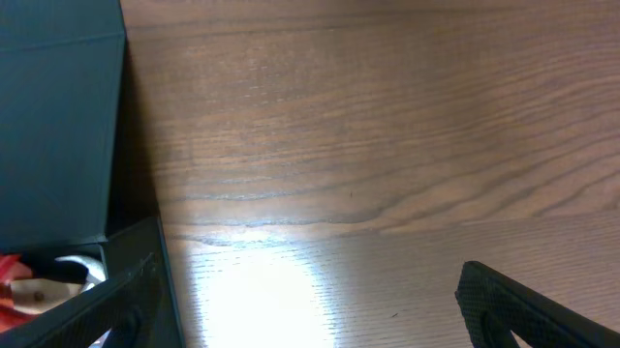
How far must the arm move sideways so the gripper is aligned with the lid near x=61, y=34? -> About 22.1 cm left, I think.
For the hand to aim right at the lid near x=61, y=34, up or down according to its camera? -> It's up.
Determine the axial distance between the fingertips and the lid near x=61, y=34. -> 23.0 cm.
